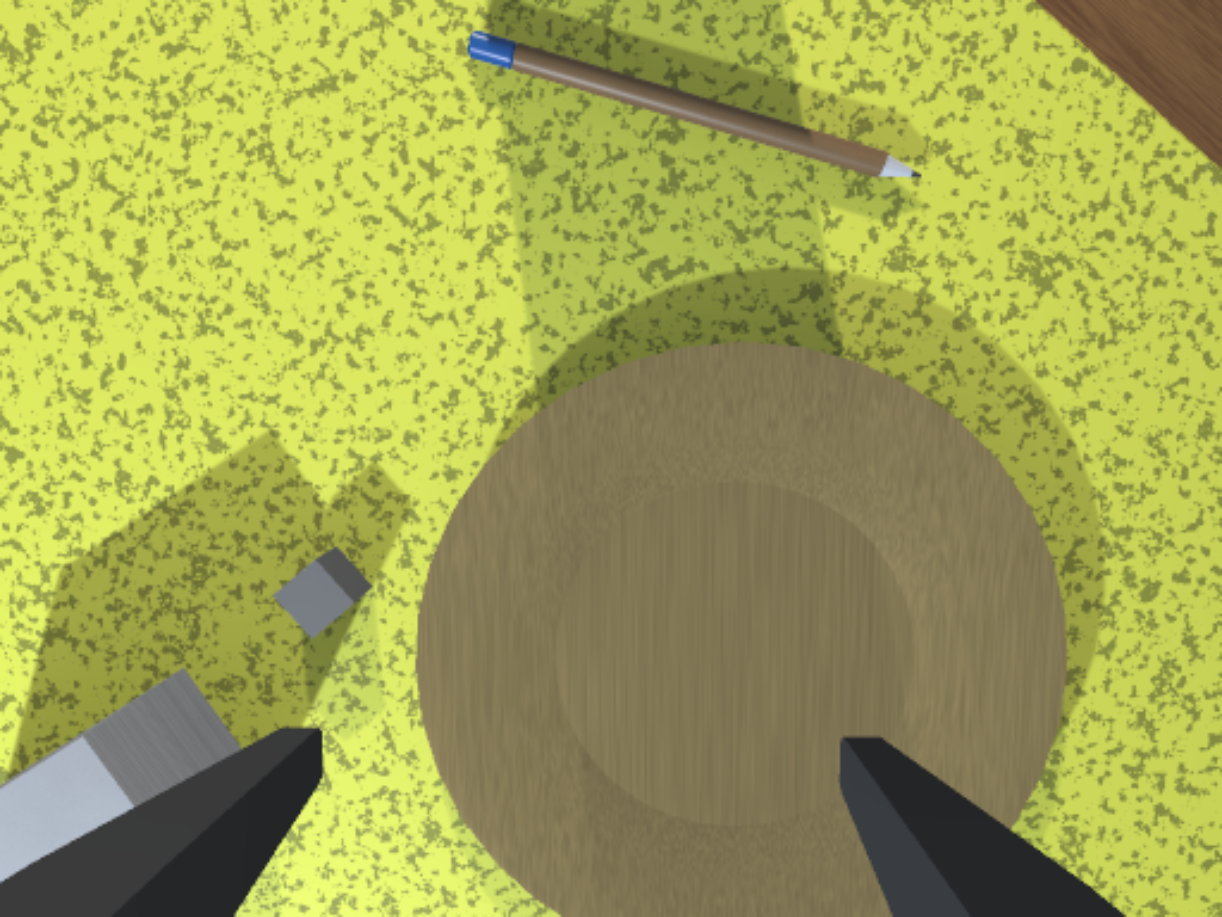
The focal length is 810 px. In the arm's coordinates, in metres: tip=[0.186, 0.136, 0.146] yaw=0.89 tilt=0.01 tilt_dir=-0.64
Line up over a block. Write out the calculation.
Block: at (110, 770)
Going straight down, the gripper lands at: (603, 581)
Gap right in the picture ≈ -0.141 m
Gap up in the picture ≈ -0.045 m
Picture right, in the arm's axes = (cos(yaw), sin(yaw)) = (cos(0.89), sin(0.89)) = (0.629, 0.777)
Picture up, in the arm's axes = (-sin(yaw), cos(yaw)) = (-0.777, 0.629)
Move = gap right * picture right + gap up * picture up = -0.141 * (0.629, 0.777) + (-0.045) * (-0.777, 0.629) = (-0.054, -0.138) m
New position = tip + move = (0.186, 0.136) + (-0.054, -0.138) = (0.132, -0.002) m
Length of the move = sqrt((-0.054)^2 + (-0.138)^2) = 0.148 m
Lined up already (within 0.02 m)? 0.148 >= 0.02, so no
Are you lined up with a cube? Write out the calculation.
Cube: at (323, 591)
Going straight down, the gripper lands at: (603, 581)
Gap right in the picture ≈ -0.090 m
Gap up in the picture ≈ -0.001 m
Picture right, in the arm's axes = (cos(yaw), sin(yaw)) = (cos(0.89), sin(0.89)) = (0.629, 0.777)
Picture up, in the arm's axes = (-sin(yaw), cos(yaw)) = (-0.777, 0.629)
Move = gap right * picture right + gap up * picture up = -0.090 * (0.629, 0.777) + (-0.001) * (-0.777, 0.629) = (-0.056, -0.071) m
New position = tip + move = (0.186, 0.136) + (-0.056, -0.071) = (0.130, 0.065) m
Length of the move = sqrt((-0.056)^2 + (-0.071)^2) = 0.090 m
Lined up (within 0.02 m)? 0.090 >= 0.02, so no
